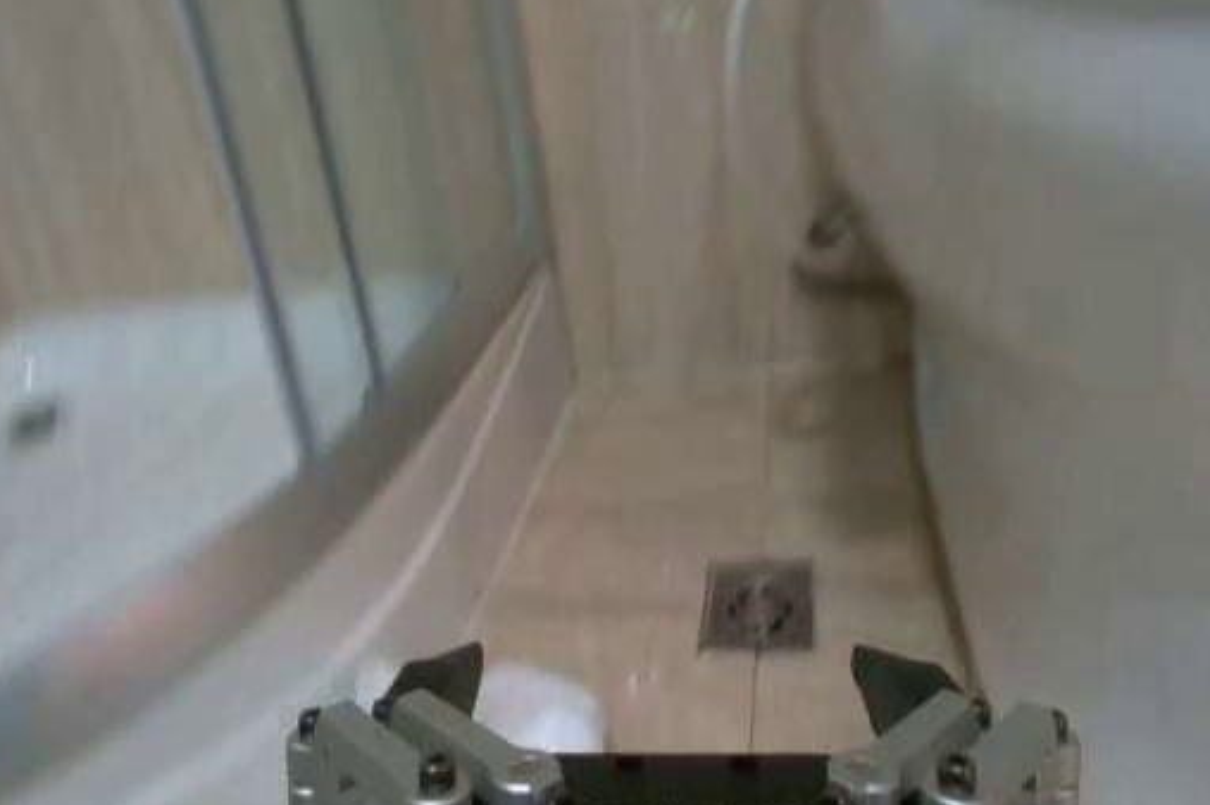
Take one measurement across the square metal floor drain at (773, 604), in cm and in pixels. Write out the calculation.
True span ≈ 9.4 cm
Endpoints: (706, 604), (813, 604)
Apparent span = 813 - 706 = 107 px
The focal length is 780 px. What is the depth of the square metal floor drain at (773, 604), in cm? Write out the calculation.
Distance from the camera = focal length * true span / apparent span = 780 * 9.4 / 107 = 68.5 cm
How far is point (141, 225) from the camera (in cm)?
106.3
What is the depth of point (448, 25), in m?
0.89
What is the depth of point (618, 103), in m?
0.90
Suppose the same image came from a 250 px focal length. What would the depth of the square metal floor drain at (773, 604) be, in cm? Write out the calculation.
Distance from the camera = focal length * true span / apparent span = 250 * 9.4 / 107 = 22.0 cm
